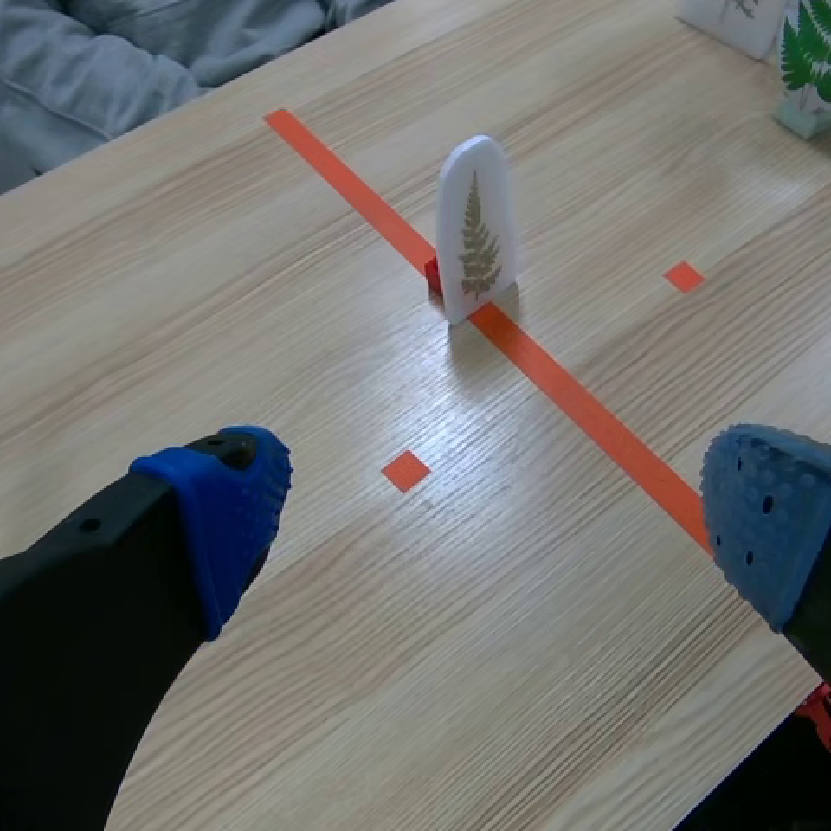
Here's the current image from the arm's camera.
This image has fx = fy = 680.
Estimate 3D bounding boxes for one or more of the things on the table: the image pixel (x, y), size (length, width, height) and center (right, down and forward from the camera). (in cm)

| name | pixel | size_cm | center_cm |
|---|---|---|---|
| white fern card | [476, 229] | [5.3, 1.9, 10.8] | [3.4, -9.8, 38.6] |

